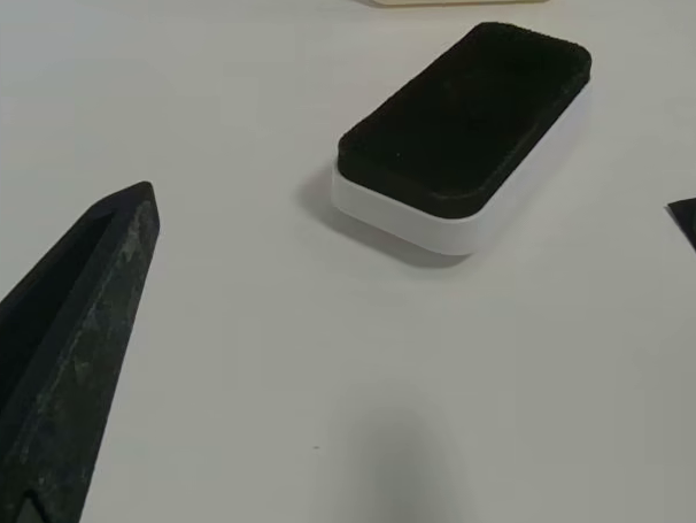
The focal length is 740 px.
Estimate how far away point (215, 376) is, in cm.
22.0
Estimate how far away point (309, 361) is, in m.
0.23
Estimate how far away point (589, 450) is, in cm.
20.4
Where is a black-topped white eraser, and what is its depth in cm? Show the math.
Pixel: (457, 145)
Edge pixels: (410, 82), (530, 192)
Apparent size = sqrt((530 - 410)^2 + (192 - 82)^2) = 163 px
Physical size ≈ 6.2 cm
Distance from the camera = focal length * physical size / apparent size = 740 * 6.2 / 163 = 28.1 cm
